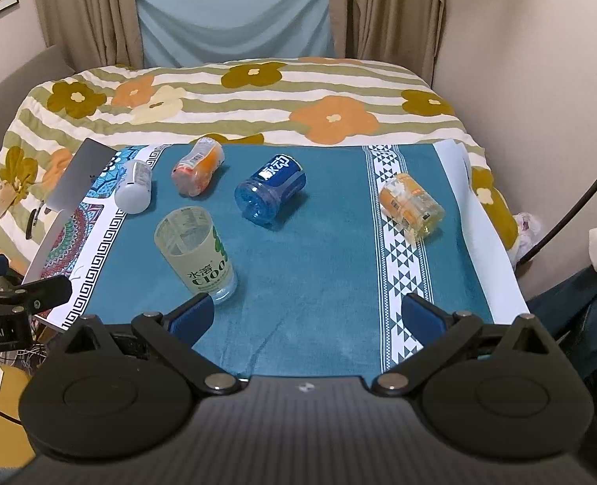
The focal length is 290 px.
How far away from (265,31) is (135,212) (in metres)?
1.402

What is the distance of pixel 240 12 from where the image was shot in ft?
3.879

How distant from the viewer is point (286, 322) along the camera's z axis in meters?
0.321

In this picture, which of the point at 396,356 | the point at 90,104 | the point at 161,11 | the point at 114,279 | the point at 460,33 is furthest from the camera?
the point at 161,11

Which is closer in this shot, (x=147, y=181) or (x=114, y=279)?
(x=114, y=279)

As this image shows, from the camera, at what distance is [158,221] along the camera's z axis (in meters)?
0.411

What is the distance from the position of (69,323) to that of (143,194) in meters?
0.227

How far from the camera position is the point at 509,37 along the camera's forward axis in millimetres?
597

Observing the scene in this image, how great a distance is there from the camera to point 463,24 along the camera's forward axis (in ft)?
2.730

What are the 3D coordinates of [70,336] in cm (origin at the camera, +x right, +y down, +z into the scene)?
(-7.0, 3.0, 6.7)

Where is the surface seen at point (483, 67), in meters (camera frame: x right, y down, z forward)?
(0.704, -0.659, 0.803)

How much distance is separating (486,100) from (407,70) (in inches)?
19.12

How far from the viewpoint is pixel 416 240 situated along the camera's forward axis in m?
0.374

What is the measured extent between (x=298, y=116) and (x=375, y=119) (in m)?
0.248

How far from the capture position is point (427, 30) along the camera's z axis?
3.488 feet

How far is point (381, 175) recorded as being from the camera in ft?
1.501

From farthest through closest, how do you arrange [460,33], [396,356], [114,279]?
[460,33] > [114,279] > [396,356]

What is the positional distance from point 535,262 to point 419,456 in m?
0.955

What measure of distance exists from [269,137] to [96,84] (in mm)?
1086

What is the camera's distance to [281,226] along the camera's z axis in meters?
0.399

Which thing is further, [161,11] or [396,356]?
[161,11]

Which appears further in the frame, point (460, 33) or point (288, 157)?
point (460, 33)

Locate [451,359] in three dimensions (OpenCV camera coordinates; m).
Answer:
(0.039, 0.031, 0.064)
